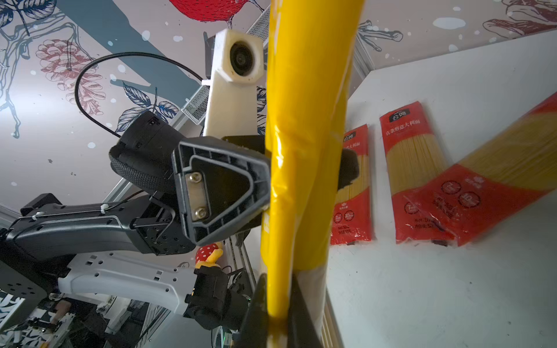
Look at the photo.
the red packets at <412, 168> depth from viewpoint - 33.8 centimetres.
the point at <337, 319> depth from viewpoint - 30.7 centimetres.
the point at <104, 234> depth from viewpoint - 24.3 centimetres.
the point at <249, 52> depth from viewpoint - 15.2 centimetres.
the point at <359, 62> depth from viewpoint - 71.3 centimetres.
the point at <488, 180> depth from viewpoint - 24.5 centimetres.
